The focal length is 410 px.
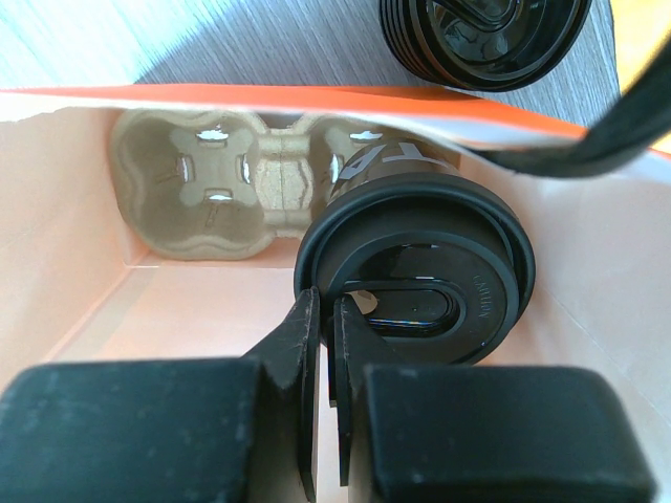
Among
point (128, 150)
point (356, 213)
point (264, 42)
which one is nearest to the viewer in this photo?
point (356, 213)

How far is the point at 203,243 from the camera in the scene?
0.886ft

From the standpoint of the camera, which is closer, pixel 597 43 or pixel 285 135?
pixel 285 135

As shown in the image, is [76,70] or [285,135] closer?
[285,135]

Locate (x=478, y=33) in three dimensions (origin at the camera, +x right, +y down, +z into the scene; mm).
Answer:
(72, -110, 206)

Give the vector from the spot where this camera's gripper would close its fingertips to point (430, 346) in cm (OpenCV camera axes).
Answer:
(3.8, 1.8, 0.4)

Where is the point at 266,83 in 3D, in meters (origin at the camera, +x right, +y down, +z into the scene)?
(-0.047, -0.112, 0.274)

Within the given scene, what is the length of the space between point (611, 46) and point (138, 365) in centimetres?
33.5

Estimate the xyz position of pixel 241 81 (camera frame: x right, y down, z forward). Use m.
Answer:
(-0.064, -0.113, 0.273)

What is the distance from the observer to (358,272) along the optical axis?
0.456ft

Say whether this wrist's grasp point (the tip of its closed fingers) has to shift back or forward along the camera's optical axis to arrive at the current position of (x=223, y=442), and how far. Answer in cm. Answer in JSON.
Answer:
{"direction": "back", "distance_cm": 11.3}

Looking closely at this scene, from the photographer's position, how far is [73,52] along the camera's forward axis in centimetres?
26.5

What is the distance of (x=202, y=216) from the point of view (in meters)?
0.274

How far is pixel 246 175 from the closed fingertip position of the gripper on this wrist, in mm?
140

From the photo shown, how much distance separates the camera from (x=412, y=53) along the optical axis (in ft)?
0.717

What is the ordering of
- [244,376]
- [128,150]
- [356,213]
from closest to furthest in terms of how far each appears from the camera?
1. [244,376]
2. [356,213]
3. [128,150]

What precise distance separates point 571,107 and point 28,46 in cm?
36.4

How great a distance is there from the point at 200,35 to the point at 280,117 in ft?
0.282

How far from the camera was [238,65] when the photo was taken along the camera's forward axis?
0.269m

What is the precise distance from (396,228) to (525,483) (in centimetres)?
10.3

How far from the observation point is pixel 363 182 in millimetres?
148

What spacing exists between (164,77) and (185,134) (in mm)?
57

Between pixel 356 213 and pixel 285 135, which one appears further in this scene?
pixel 285 135

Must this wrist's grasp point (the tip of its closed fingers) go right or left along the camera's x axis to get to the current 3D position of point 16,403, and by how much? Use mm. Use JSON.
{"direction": "left", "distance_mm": 23}

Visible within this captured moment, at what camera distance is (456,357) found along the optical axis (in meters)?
0.155

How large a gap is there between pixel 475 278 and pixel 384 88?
175 millimetres

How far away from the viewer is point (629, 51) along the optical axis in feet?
0.868
